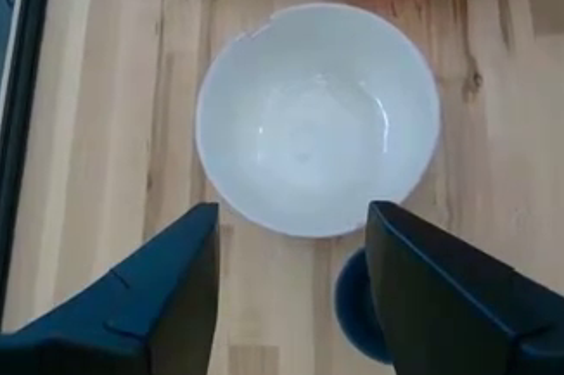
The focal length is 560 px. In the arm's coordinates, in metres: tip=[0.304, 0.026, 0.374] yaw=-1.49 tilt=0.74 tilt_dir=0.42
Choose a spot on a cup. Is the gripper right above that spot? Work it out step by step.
Cup: pixel (357, 313)
Spot straight below the gripper: (386, 310)
Error right in the picture ≈ -0.015 m
Error up in the picture ≈ -0.005 m
Picture right, in the arm's axes = (cos(yaw), sin(yaw)) = (cos(-1.49), sin(-1.49)) = (0.081, -0.997)
Picture up, in the arm's axes = (-sin(yaw), cos(yaw)) = (0.997, 0.081)
Move = error right · picture right + error up · picture up = -0.015 · (0.081, -0.997) + (-0.005) · (0.997, 0.081) = (-0.006, 0.015) m
New position = tip + move = (0.304, 0.026) + (-0.006, 0.015) = (0.298, 0.041) m
Length of the move = √((-0.006)² + 0.015²) = 0.016 m
Lined up (within 0.02 m)? 0.016 < 0.02, so yes
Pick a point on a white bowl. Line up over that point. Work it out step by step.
White bowl: pixel (319, 118)
Spot straight below the gripper: (386, 310)
Error right in the picture ≈ -0.041 m
Error up in the picture ≈ 0.158 m
Picture right, in the arm's axes = (cos(yaw), sin(yaw)) = (cos(-1.49), sin(-1.49)) = (0.081, -0.997)
Picture up, in the arm's axes = (-sin(yaw), cos(yaw)) = (0.997, 0.081)
Move = error right · picture right + error up · picture up = -0.041 · (0.081, -0.997) + 0.158 · (0.997, 0.081) = (0.154, 0.054) m
New position = tip + move = (0.304, 0.026) + (0.154, 0.054) = (0.458, 0.080) m
Length of the move = √(0.154² + 0.054²) = 0.163 m
Lined up before moving (within 0.02 m)? 0.163 ≥ 0.02, so no
